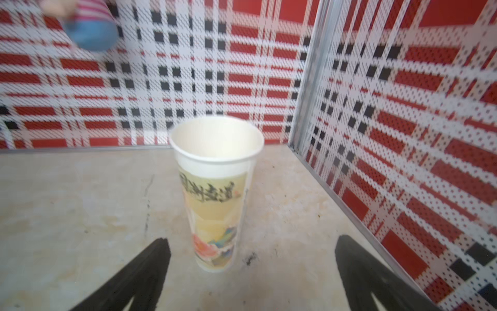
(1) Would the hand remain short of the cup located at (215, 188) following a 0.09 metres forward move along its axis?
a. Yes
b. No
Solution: b
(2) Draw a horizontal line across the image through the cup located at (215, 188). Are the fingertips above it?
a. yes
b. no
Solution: b
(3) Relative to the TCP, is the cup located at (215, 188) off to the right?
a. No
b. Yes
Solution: a
